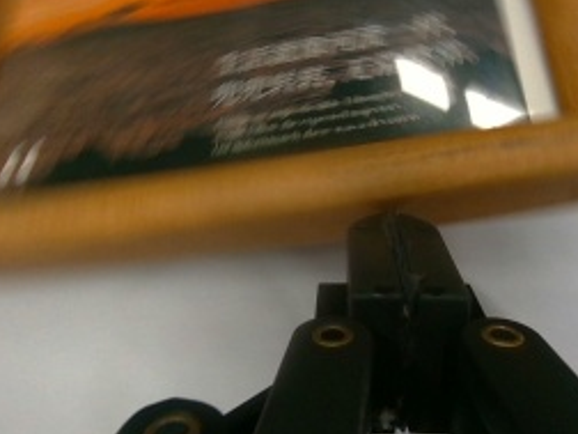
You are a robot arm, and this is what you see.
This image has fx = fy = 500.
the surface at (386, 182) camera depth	107 millimeters
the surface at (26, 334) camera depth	142 millimeters
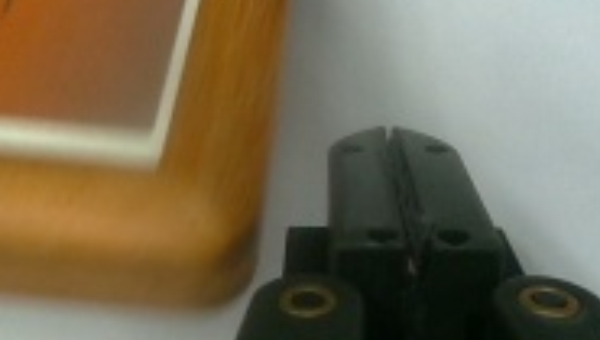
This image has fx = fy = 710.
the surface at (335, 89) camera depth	162 millimeters
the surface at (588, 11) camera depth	172 millimeters
